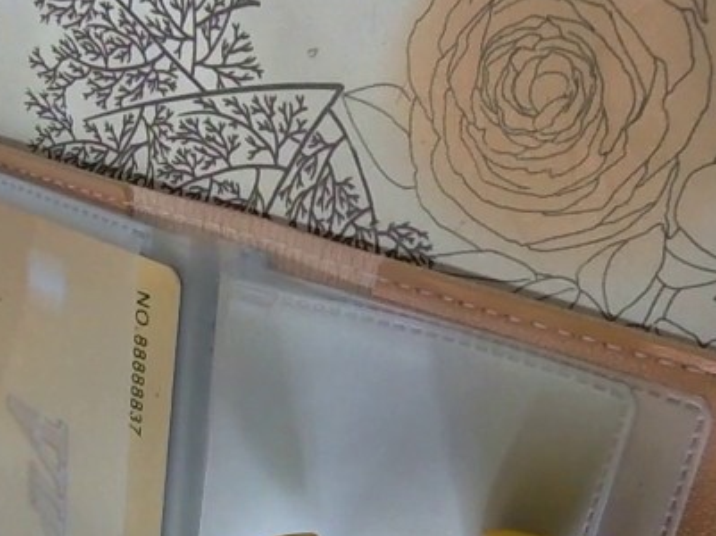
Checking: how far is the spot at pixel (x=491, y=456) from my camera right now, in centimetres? About 8.9 centimetres.
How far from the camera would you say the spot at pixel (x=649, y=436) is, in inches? Looks like 3.2 inches.
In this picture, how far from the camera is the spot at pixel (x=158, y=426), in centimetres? Approximately 11.1 centimetres.
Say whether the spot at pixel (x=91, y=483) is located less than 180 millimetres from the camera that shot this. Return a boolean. true
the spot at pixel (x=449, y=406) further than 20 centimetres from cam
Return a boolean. false
